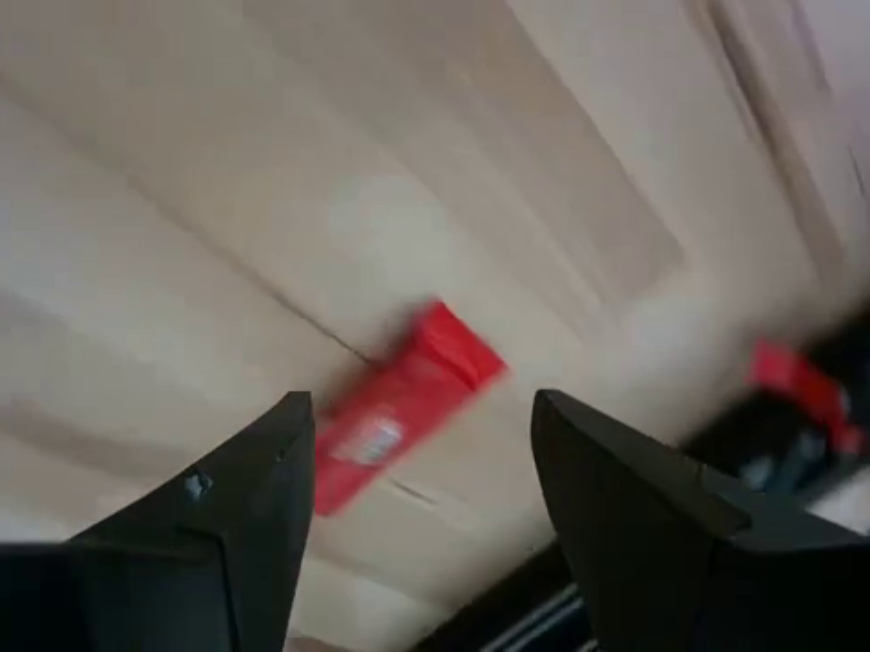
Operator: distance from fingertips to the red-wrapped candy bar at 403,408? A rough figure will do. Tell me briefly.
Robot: Approximately 78 millimetres.
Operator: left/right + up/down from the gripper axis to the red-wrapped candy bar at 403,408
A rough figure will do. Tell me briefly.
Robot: You'd move 5 millimetres to the left and 36 millimetres down.
